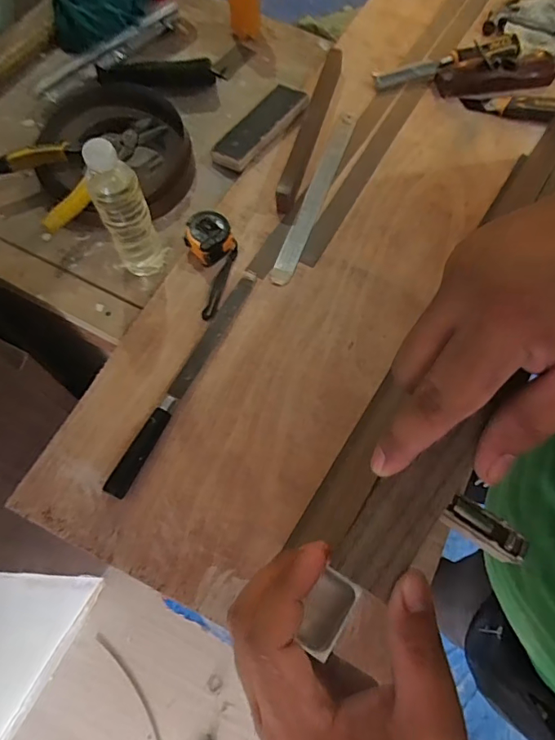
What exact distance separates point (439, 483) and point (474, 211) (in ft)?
2.00

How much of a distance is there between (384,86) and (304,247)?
335 mm

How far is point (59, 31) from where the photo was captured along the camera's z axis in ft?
2.73

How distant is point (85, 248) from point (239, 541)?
455 mm

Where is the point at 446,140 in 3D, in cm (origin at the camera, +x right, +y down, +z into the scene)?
(26.5, -35.5, 75.1)

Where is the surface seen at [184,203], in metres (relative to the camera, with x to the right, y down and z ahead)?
(-0.135, -0.242, 0.725)

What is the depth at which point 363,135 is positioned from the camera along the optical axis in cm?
78.0

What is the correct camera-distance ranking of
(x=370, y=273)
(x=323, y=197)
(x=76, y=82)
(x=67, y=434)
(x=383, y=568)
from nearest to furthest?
(x=383, y=568) < (x=67, y=434) < (x=370, y=273) < (x=323, y=197) < (x=76, y=82)

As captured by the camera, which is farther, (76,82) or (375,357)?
(76,82)

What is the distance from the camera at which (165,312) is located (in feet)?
2.08

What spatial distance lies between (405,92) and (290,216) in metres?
0.30

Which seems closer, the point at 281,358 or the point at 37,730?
the point at 281,358

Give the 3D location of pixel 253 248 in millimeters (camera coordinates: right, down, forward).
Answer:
(-32, -165, 671)

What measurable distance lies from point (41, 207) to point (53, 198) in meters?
0.02

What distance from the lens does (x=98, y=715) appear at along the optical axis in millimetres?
1064

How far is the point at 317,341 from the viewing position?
24.15 inches

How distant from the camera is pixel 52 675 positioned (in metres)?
1.09

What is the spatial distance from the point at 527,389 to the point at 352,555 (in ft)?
0.34

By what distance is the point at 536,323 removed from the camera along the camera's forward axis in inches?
6.40

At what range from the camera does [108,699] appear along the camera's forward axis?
107.7 centimetres

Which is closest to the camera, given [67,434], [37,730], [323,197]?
[67,434]

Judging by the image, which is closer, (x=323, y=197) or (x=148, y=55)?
(x=323, y=197)

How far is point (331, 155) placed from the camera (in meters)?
0.74
